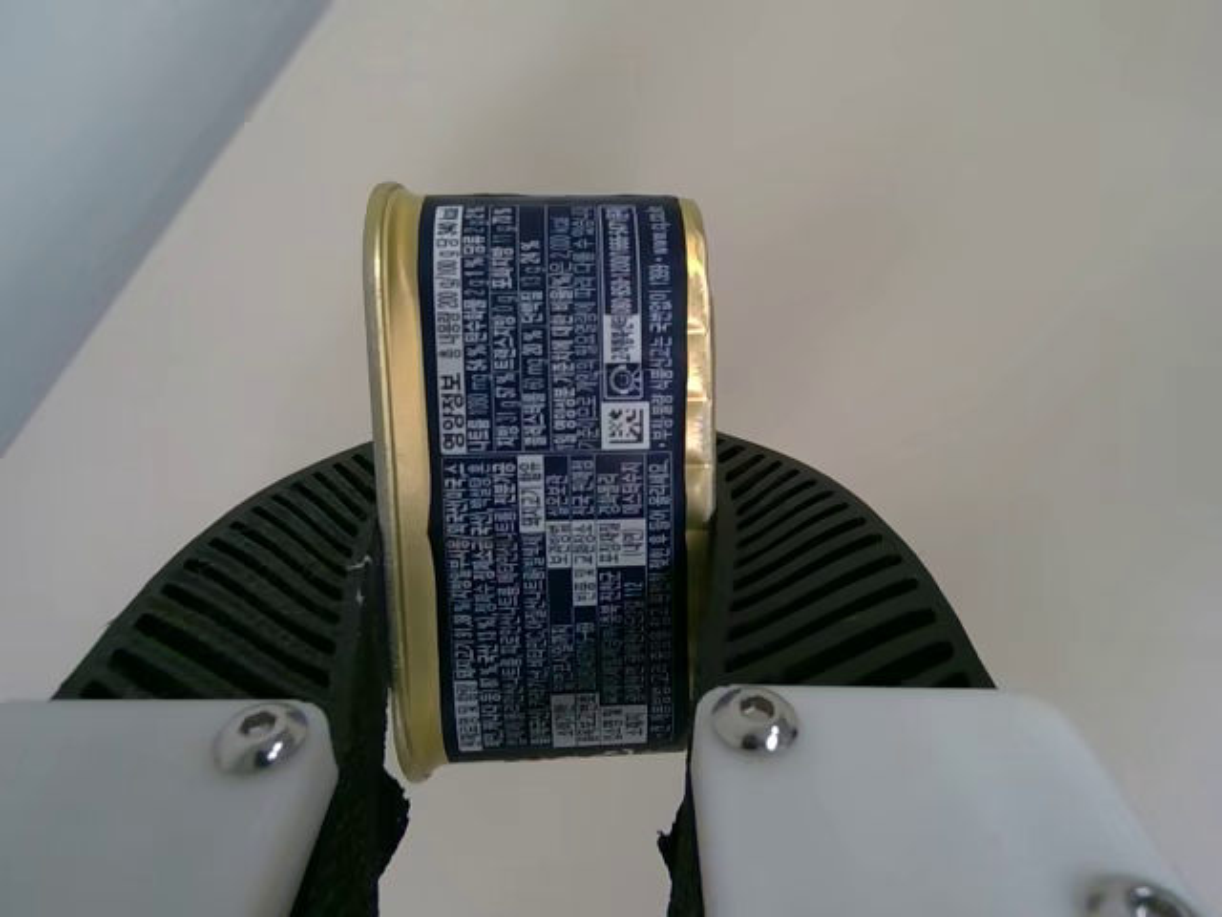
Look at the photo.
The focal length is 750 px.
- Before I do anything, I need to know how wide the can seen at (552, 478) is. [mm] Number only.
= 47
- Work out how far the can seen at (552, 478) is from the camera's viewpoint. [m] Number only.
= 0.104
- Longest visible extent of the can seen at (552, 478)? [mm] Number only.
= 81
